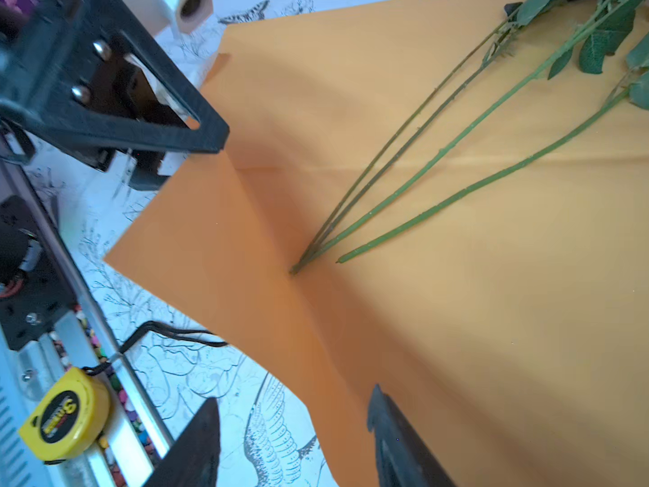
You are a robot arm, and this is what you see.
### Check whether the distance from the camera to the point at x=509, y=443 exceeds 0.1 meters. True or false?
true

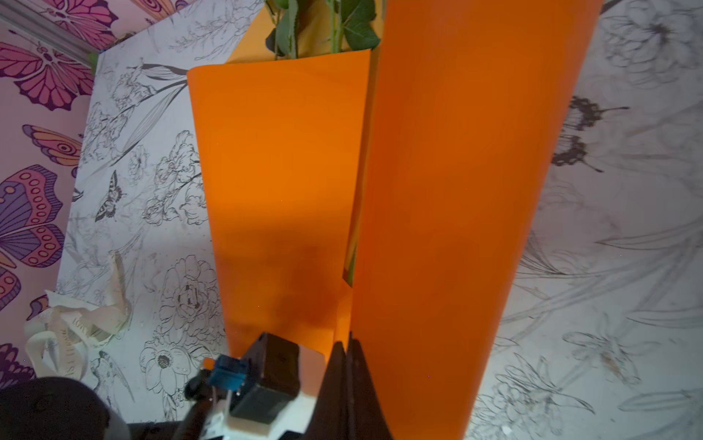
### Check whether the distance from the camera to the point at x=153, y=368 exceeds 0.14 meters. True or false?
true

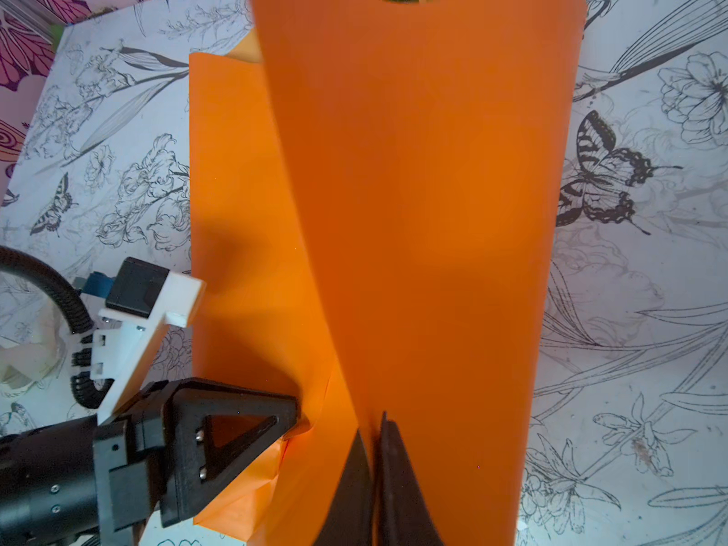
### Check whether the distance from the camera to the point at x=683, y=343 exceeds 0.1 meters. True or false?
true

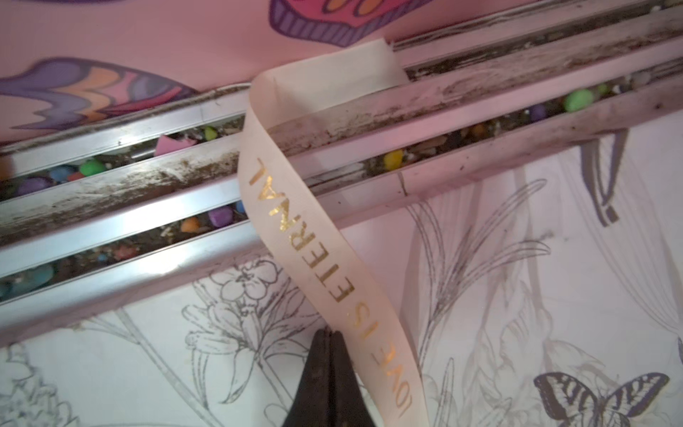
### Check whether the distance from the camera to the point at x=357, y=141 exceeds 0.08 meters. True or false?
true

